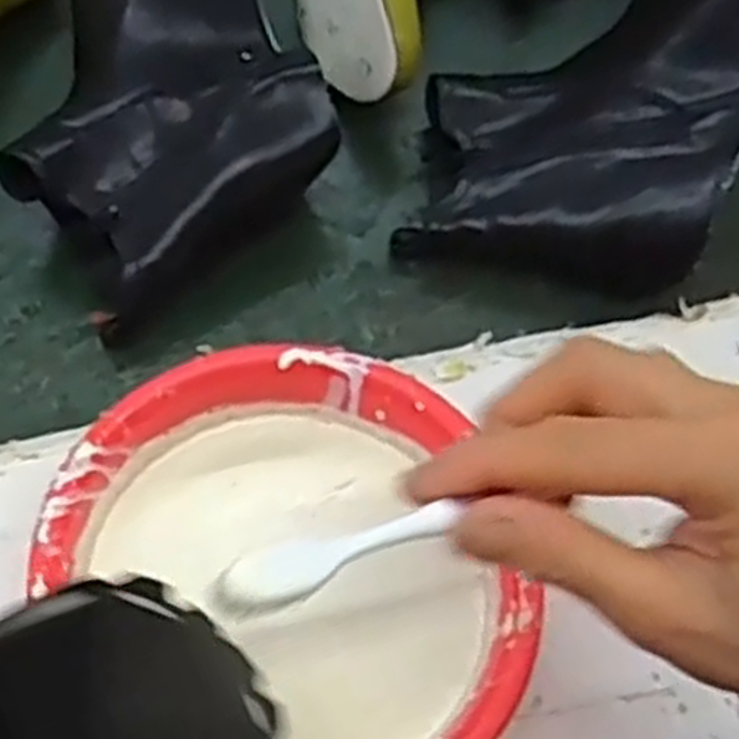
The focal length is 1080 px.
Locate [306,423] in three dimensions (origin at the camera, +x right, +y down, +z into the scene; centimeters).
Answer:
(-2.8, 2.4, 46.8)

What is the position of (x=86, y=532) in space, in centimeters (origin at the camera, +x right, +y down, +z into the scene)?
(-11.6, 6.6, 42.6)

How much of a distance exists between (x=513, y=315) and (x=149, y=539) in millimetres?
262

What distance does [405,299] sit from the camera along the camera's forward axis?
60.0cm

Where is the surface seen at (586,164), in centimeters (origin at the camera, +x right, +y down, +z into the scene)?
(10.8, -10.2, 57.4)

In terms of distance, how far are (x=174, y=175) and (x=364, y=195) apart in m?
0.120

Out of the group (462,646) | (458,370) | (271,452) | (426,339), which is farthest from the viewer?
(426,339)

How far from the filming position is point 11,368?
0.556 metres

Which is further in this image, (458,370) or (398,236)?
(398,236)

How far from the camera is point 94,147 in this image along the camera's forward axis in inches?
22.32

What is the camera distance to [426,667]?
1.373 ft

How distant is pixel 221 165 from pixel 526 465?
315 mm

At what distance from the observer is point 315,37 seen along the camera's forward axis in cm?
65.7

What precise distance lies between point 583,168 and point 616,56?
3.86 inches

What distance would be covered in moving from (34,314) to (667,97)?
1.141 feet

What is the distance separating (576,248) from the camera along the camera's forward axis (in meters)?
0.585

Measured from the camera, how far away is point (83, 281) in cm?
58.6

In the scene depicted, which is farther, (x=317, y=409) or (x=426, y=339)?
(x=426, y=339)

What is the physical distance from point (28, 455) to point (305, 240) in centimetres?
20.2

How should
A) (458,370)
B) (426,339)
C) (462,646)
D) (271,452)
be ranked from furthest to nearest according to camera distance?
(426,339) > (458,370) > (271,452) > (462,646)

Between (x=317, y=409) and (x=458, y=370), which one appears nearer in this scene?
(x=317, y=409)

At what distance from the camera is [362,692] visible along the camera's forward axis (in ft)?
1.367

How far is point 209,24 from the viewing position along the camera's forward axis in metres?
0.622
